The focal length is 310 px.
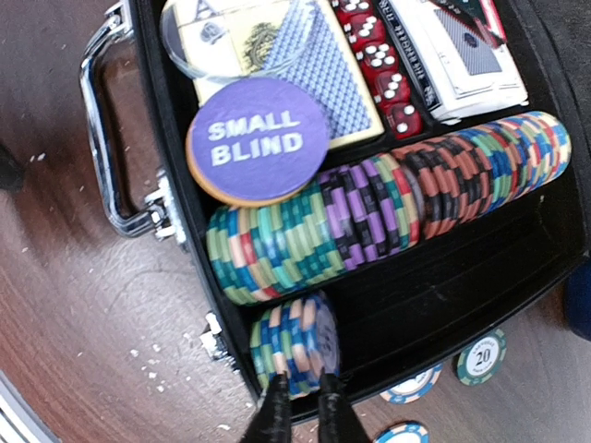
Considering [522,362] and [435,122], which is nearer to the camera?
[435,122]

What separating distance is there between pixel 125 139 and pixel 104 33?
0.055 metres

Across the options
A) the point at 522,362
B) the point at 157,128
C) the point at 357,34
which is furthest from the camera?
the point at 522,362

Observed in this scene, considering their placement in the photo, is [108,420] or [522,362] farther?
[522,362]

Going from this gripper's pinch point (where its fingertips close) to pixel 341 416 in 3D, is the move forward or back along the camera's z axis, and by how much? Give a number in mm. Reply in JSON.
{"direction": "back", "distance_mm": 27}

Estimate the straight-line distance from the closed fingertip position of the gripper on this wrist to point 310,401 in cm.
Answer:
3.2

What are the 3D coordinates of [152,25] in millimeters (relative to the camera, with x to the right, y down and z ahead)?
(-58, -77, 98)

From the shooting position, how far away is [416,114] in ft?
0.425

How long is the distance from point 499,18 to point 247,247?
17.2 centimetres

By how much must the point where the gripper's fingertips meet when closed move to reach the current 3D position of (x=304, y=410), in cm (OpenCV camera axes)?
(0.0, 2.4, 2.1)

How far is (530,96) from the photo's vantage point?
132 mm

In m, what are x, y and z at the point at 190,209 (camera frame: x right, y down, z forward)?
(-0.036, -0.003, 0.100)

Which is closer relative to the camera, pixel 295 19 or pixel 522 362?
pixel 295 19

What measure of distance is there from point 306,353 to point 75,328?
0.125 meters

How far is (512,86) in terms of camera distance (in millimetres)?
127

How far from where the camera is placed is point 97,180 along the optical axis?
0.131m

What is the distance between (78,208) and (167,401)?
11.0 centimetres

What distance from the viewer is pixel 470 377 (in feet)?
0.513

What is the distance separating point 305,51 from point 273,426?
0.412 ft

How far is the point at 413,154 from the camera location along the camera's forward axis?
11.1 cm

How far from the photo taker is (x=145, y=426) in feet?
0.443

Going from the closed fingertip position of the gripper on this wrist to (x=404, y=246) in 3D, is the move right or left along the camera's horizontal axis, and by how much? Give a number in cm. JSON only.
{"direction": "right", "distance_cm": 3.7}

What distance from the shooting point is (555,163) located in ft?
0.394

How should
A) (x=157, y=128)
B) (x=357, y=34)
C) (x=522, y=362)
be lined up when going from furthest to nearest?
(x=522, y=362)
(x=357, y=34)
(x=157, y=128)

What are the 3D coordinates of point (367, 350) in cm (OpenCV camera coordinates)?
(3.1, 5.9, 13.1)

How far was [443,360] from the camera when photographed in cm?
12.0

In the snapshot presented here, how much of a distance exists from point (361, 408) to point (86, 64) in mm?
234
